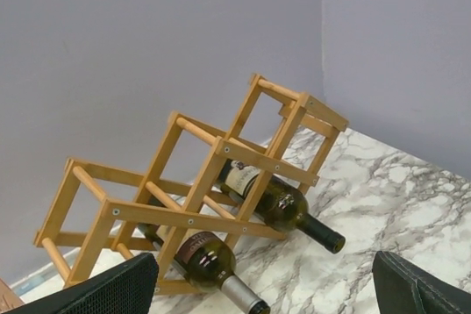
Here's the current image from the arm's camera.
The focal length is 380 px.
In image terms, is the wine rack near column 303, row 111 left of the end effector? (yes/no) no
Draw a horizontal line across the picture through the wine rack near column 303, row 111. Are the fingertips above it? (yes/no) no
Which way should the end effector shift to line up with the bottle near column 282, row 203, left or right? right
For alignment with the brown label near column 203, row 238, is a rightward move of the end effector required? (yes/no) no
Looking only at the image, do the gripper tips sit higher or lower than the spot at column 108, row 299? higher
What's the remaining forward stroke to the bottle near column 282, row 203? 0.304 m
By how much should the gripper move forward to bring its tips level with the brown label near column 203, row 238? 0.232 m
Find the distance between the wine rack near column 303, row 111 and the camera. 0.552 m
